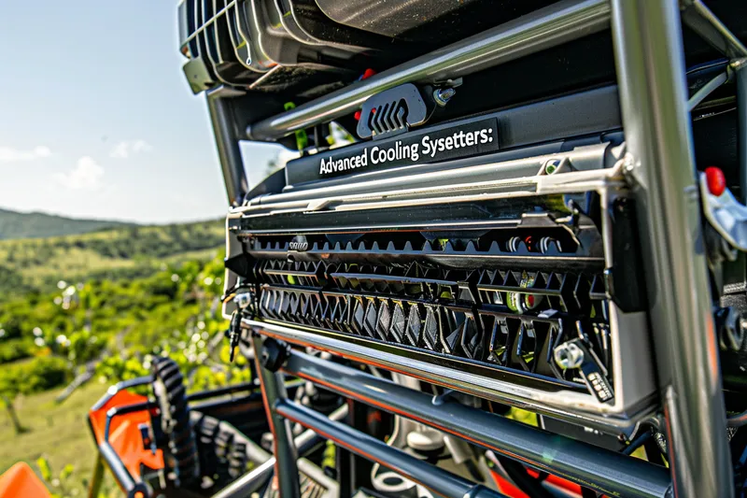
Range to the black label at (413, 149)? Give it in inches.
The black label at (413, 149) sits about 49.9 inches away.
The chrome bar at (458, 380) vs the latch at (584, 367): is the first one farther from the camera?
Yes
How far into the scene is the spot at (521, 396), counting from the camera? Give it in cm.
The spot at (521, 396) sits about 101.1 centimeters away.
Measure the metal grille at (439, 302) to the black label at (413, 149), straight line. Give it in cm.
Straight line: 28.3 centimeters.
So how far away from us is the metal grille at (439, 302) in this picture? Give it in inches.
44.6 inches from the camera.
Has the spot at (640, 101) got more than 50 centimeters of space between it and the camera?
Yes
